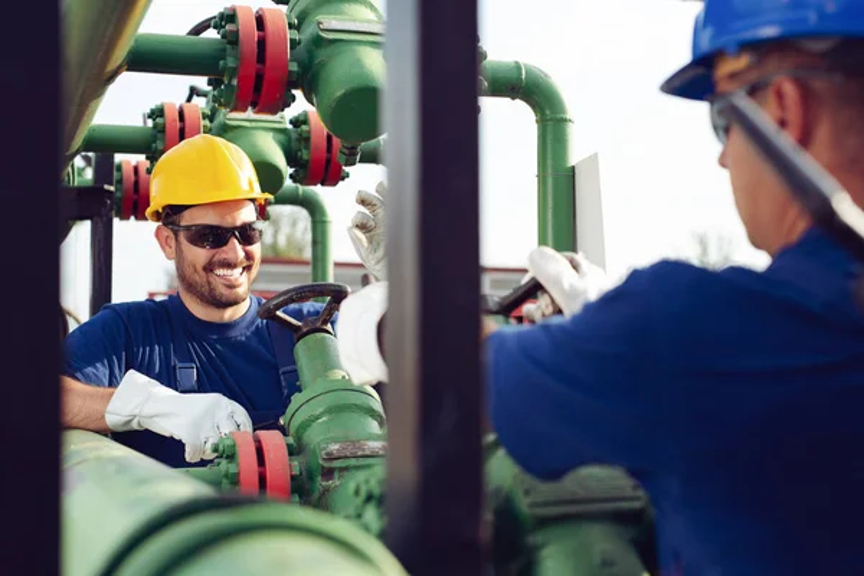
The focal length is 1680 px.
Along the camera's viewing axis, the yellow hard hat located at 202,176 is 3454 mm out.
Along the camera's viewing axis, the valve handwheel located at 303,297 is 3118 mm out.
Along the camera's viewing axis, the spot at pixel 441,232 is 1640 mm out.
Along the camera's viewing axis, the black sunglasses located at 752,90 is 1957 mm out.
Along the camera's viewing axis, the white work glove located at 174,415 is 3009 mm out.
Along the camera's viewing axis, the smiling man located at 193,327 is 3458 mm out.
